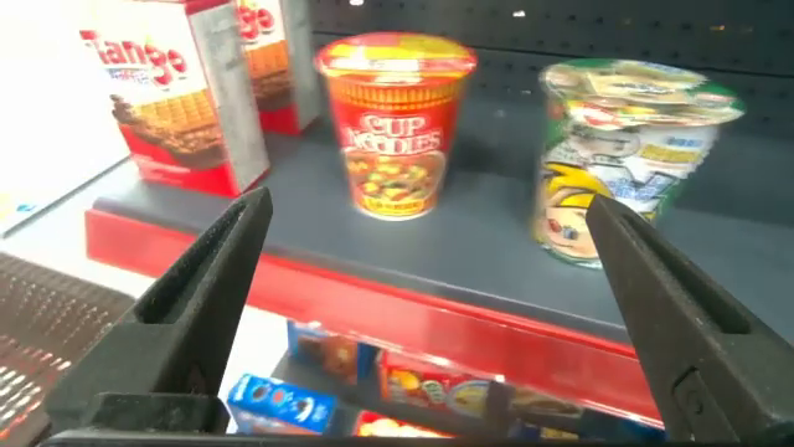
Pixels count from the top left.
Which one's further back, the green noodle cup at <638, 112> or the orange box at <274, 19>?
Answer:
The orange box.
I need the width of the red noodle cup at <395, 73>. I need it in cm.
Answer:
Around 7.6 cm.
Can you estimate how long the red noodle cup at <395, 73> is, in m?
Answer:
Around 0.118 m.
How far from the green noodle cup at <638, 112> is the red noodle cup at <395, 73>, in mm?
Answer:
Around 121 mm.
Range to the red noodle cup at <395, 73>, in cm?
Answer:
Around 22.1 cm.
